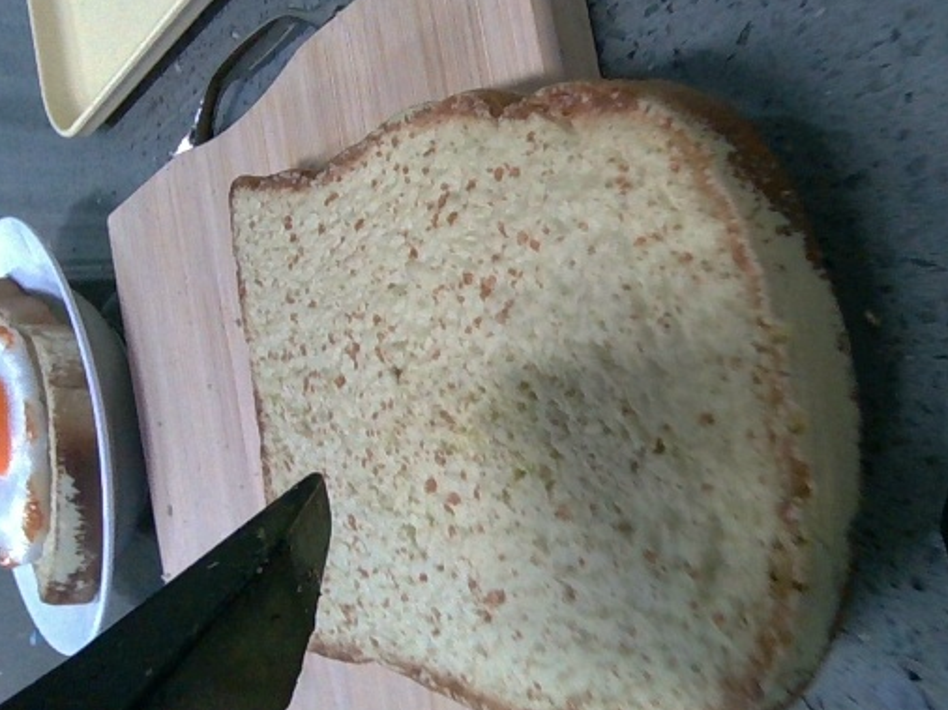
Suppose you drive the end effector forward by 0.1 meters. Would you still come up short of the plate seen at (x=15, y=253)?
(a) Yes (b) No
(a)
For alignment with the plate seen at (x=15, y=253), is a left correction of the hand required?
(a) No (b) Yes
(b)
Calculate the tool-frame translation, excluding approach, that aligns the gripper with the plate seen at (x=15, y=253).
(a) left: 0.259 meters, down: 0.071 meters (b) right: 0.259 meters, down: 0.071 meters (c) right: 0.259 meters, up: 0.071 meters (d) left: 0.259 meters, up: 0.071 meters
(a)
